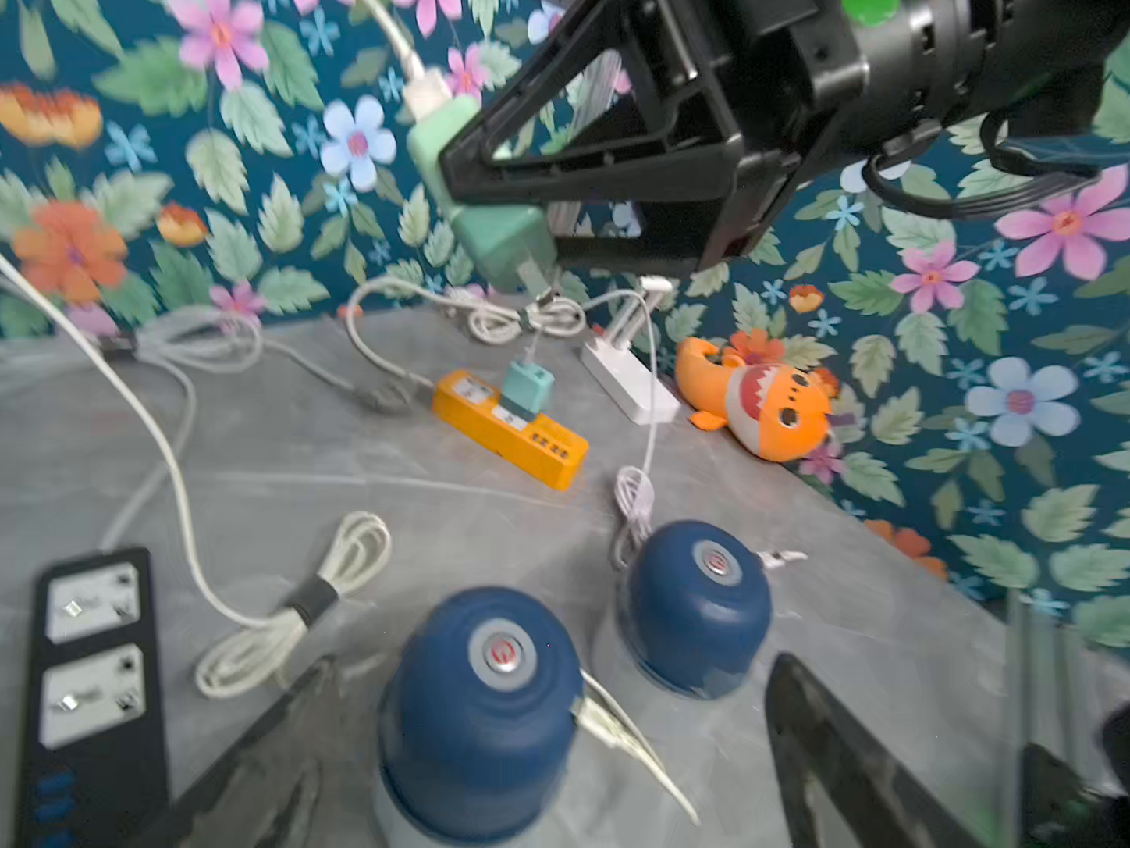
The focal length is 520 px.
With the orange plush toy as the reference, the black power strip lies to the left in the picture.
Carrying the orange plush toy to the mint green plastic plug adapter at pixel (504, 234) means a horizontal move to the left in the frame.
depth from camera, the orange plush toy vs the black power strip: farther
Toward the black power strip, the mint green plastic plug adapter must move in the image in this vertical direction: down.
The way the mint green plastic plug adapter must go, vertically in the frame, to land at the orange plush toy is down.
Pushing the orange plush toy to the mint green plastic plug adapter moves it, in depth from the camera, closer
